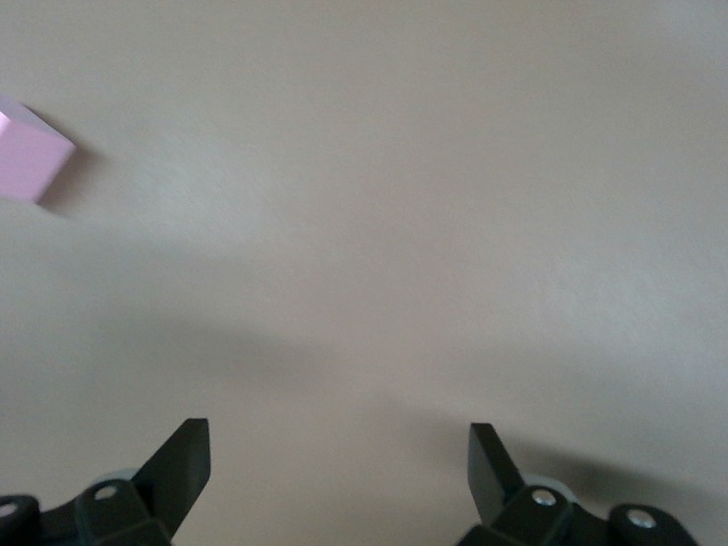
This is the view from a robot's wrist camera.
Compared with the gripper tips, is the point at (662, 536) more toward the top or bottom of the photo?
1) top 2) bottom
2
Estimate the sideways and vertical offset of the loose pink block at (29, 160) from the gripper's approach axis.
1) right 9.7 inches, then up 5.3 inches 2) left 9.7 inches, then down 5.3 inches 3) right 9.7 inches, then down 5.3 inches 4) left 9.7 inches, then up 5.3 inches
4
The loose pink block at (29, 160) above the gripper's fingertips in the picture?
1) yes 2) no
1
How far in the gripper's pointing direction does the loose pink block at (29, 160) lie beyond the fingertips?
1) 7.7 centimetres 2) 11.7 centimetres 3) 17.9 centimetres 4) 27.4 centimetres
3
